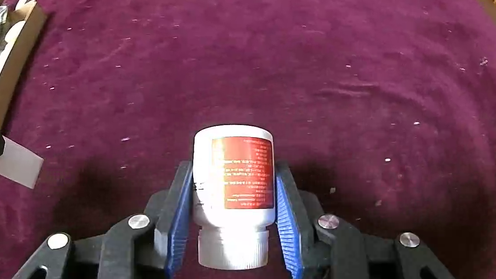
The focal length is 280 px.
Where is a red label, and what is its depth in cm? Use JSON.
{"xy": [241, 162], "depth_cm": 9.8}
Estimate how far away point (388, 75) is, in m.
0.18
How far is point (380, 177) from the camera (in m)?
0.15
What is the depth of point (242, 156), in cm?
9.8
